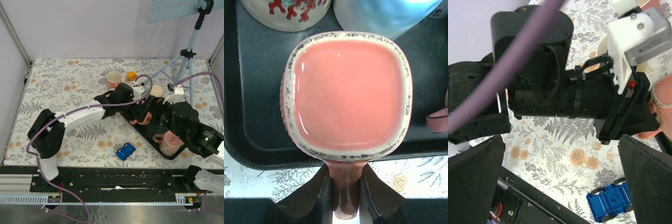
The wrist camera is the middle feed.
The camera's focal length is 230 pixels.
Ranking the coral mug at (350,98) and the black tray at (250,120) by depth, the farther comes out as the black tray.
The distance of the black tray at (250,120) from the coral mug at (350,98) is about 16.9 cm.
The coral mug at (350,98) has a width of 4.8 cm.
